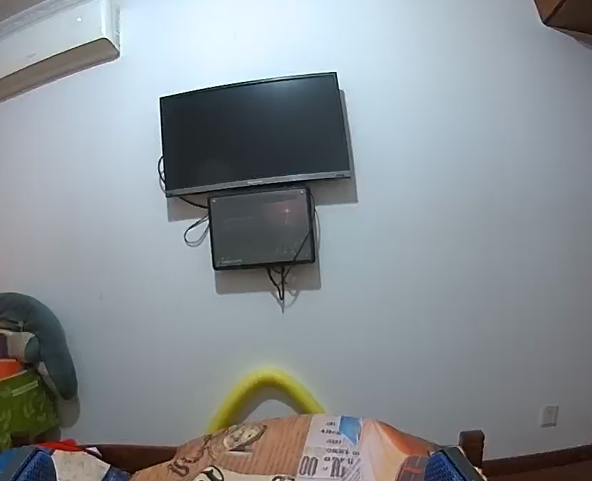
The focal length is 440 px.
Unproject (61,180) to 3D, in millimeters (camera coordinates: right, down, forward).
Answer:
(-1059, -320, 1805)

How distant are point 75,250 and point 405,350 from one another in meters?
1.47

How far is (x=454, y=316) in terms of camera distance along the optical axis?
5.423 feet

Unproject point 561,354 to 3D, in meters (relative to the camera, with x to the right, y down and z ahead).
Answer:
(1.181, 0.425, 1.614)

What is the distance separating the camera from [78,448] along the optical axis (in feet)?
3.51

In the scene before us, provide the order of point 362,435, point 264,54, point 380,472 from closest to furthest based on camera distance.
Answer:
point 380,472, point 362,435, point 264,54

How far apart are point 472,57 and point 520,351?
49.61 inches

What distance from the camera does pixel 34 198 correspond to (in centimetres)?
181.0

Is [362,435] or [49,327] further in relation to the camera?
[49,327]

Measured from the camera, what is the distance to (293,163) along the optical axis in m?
1.66

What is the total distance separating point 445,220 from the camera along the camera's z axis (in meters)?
1.68

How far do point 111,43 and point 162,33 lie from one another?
0.23 meters

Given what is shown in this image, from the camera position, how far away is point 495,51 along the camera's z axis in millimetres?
1701

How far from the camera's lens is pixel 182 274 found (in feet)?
5.69

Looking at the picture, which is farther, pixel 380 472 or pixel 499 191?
pixel 499 191

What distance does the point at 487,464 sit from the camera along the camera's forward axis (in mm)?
1603

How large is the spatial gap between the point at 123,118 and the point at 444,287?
5.003 feet

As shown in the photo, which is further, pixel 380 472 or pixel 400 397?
pixel 400 397

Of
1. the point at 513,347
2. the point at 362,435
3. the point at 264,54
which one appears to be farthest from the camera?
the point at 264,54

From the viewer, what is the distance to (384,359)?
166.0cm

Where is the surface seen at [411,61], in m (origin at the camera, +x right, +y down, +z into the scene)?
(0.501, -0.777, 1.721)

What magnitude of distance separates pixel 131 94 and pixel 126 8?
1.671 ft

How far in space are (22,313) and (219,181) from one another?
1018 mm
